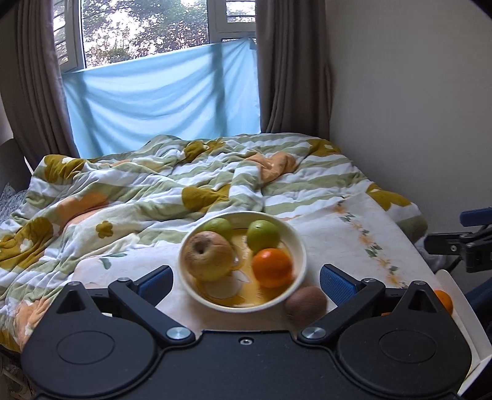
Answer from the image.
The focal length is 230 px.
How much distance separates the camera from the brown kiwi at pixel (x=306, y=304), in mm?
Close to 255 mm.

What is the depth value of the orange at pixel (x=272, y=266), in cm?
Close to 29 cm.

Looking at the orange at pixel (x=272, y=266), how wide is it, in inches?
2 in, roughly.

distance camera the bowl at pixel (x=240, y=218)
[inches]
The camera is 16 in from the bowl at pixel (x=240, y=218).

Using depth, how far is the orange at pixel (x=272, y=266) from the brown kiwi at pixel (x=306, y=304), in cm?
roughly 7 cm

